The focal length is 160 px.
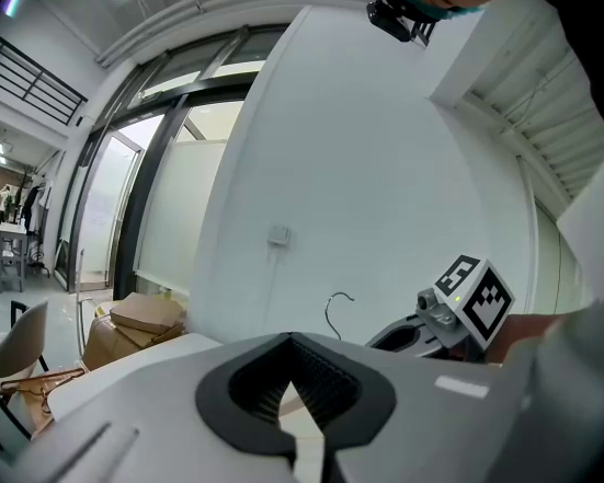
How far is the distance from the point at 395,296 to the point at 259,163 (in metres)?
0.88

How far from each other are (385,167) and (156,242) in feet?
5.61

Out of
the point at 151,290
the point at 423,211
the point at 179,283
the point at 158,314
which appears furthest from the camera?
the point at 151,290

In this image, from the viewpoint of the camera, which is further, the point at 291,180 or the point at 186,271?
the point at 186,271

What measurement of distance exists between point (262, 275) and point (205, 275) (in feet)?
0.91

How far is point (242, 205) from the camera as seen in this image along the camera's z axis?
2.389ft

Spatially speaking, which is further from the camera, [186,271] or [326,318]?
[186,271]

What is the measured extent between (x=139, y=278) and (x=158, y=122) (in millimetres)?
1600

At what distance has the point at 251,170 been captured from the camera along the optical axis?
753mm

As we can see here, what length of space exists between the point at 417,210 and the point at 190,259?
143.3 centimetres

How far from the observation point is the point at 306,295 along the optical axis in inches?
26.09

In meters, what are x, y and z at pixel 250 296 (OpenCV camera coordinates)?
(-0.222, 0.237, 0.668)

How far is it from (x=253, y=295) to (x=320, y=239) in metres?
0.38

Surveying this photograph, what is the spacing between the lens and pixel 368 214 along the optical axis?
705 millimetres

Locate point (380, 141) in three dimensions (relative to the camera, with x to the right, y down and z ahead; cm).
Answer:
(41.3, -52.1, 75.9)

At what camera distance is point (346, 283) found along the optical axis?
666 mm

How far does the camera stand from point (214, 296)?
2.202 feet

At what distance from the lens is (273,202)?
2.378ft

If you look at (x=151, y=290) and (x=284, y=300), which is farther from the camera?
(x=151, y=290)

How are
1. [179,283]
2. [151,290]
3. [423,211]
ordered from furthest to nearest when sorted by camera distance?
[151,290], [179,283], [423,211]

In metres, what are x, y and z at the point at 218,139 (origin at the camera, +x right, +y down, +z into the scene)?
(-0.687, -0.878, 1.188)

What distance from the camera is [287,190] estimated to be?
73.0cm

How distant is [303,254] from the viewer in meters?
0.69
